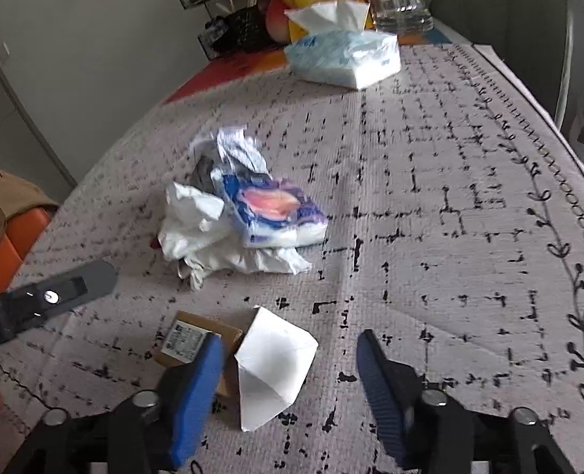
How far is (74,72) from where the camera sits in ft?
3.36

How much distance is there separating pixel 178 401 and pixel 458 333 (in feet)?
0.41

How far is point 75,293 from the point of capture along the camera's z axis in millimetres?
128

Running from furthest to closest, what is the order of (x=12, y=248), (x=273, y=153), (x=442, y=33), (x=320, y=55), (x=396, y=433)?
(x=12, y=248), (x=442, y=33), (x=320, y=55), (x=273, y=153), (x=396, y=433)

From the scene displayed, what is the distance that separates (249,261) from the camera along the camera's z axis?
19.1 cm

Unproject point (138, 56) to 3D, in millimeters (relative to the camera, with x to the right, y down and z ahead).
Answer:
(-569, -689, 975)

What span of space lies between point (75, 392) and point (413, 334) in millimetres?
228

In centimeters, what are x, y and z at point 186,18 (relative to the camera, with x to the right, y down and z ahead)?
(-34.9, -74.5, 86.2)

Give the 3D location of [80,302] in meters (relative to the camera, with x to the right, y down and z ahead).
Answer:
(-0.103, 0.031, 0.131)

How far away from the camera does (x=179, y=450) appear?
0.06m

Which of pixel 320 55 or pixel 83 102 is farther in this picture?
pixel 83 102

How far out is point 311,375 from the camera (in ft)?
0.47

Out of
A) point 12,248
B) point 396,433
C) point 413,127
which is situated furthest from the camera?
point 12,248

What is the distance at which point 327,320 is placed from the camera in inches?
6.42

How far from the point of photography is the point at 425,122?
0.27 m

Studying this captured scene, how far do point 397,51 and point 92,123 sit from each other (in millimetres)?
1396

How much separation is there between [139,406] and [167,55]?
1211mm

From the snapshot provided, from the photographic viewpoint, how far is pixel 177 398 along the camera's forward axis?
0.07 meters

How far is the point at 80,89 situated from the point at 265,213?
144.1 centimetres

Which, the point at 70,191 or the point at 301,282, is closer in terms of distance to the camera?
the point at 301,282

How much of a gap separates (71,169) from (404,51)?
1728 millimetres

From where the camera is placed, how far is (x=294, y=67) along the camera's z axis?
0.41 metres

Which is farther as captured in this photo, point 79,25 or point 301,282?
point 79,25
